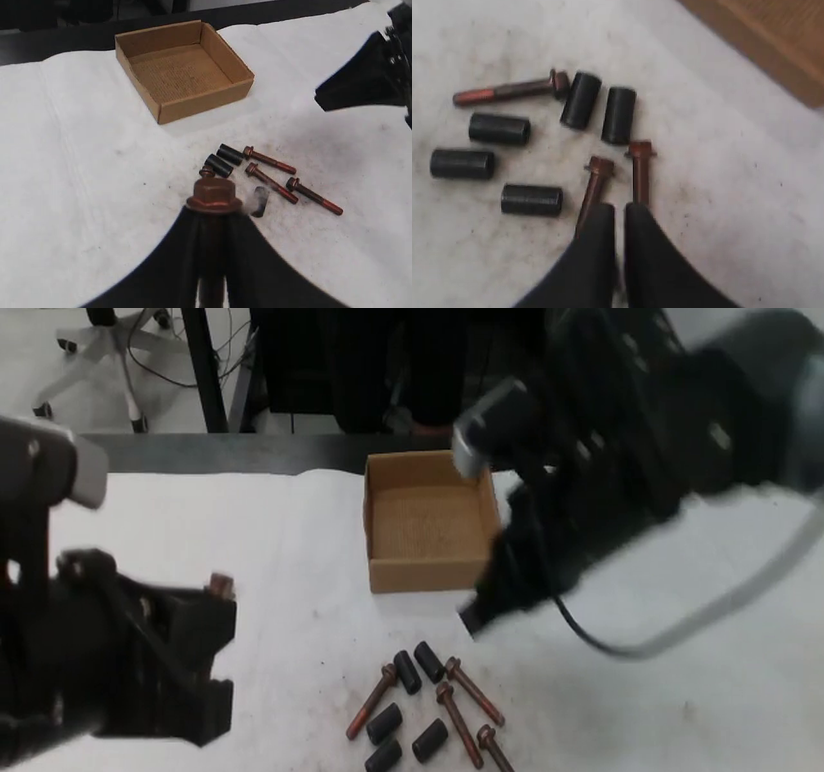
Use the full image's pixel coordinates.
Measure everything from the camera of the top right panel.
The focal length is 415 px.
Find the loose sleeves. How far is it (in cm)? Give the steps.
Pixel: (498, 128)
Endpoints: (468, 126), (530, 133)
Size in pixels = √((530 − 468)² + (133 − 126)²) = 62 px
Actual size ≈ 3.6 cm
Depth = focal length × actual size / size in pixels = 415 × 3.6 / 62 = 24.1 cm
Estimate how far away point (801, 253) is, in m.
0.251
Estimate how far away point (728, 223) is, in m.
0.255
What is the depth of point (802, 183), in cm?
25.9
